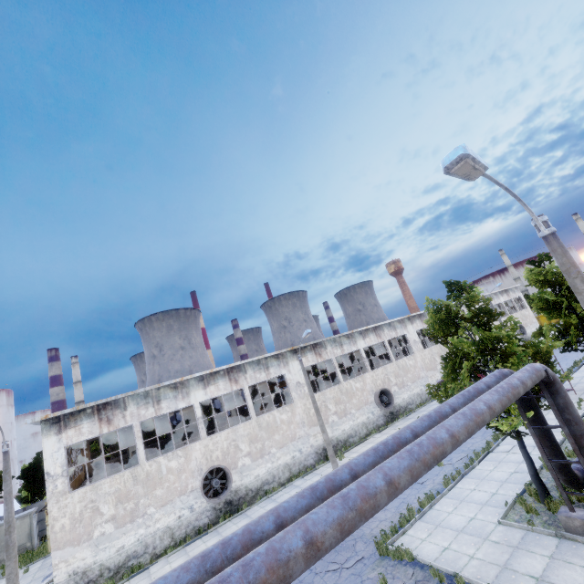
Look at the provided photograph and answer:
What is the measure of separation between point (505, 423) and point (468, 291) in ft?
17.5

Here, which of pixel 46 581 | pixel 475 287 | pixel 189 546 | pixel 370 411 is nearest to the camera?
pixel 475 287

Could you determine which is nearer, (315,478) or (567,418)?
(567,418)

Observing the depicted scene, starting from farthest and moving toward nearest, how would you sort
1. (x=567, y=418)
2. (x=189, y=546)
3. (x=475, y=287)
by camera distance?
(x=189, y=546)
(x=475, y=287)
(x=567, y=418)

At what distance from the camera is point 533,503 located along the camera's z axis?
11.1m

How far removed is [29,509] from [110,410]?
932 inches

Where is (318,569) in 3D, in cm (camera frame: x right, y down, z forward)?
(106, 1134, 1192)

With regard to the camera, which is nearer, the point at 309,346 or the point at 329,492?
the point at 329,492

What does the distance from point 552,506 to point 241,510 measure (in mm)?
17865

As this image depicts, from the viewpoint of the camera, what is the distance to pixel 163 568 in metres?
16.3

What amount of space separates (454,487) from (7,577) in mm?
20155

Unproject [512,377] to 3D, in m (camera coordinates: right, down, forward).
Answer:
(6.87, 2.66, 9.10)

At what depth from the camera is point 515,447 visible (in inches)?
641

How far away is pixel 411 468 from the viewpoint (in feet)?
18.9

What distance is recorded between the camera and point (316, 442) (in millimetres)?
25422

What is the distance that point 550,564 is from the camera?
875 cm

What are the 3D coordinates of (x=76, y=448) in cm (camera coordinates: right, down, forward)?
(-2068, 1500, 2798)

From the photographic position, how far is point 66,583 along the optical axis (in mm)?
15719

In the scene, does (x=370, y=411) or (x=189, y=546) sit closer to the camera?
(x=189, y=546)

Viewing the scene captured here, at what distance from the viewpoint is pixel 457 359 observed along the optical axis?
12.5 metres

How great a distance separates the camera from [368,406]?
96.7 ft

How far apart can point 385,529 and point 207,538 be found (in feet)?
38.5

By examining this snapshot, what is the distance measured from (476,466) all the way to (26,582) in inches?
1249
